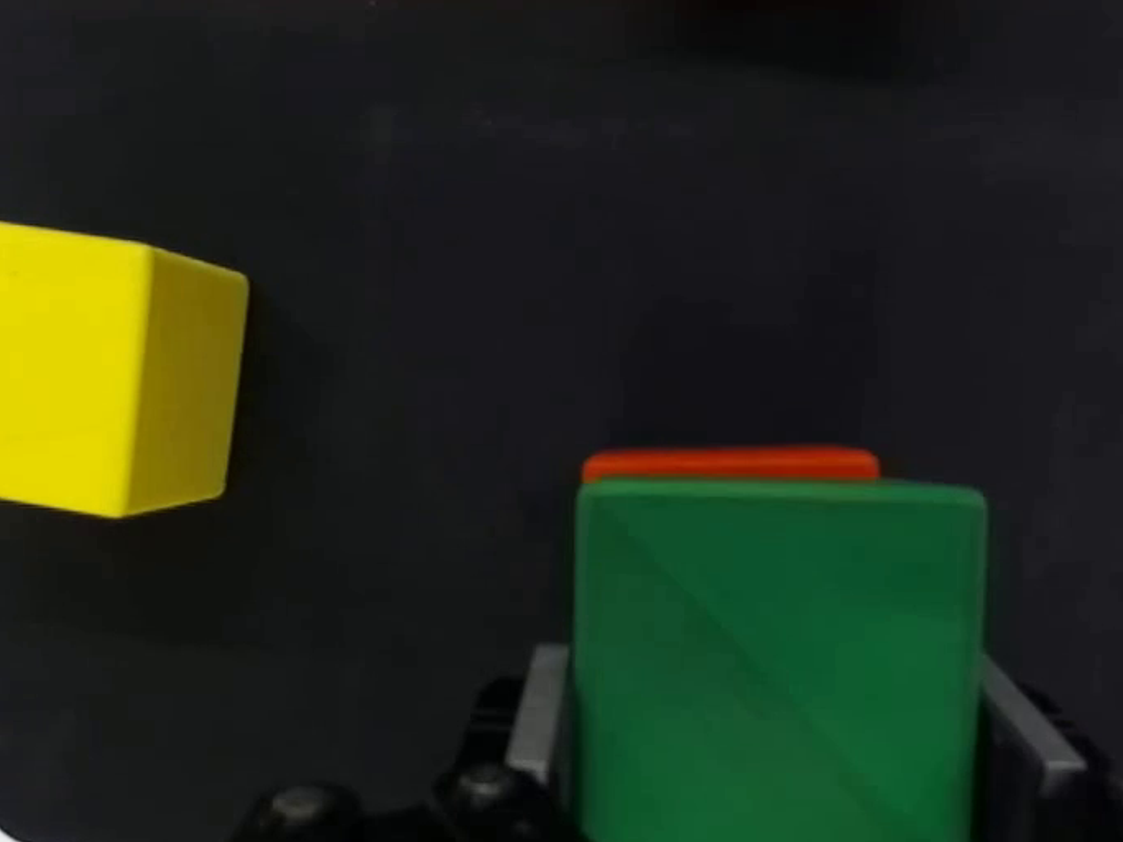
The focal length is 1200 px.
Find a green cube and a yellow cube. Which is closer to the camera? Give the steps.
Green cube: pixel (780, 643), depth ≈ 15.2 cm
Yellow cube: pixel (15, 364), depth ≈ 21.7 cm
Depths: 15.2 < 21.7
Answer: green cube
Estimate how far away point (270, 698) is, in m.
0.28
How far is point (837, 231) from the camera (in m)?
0.25
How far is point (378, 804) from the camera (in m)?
0.28
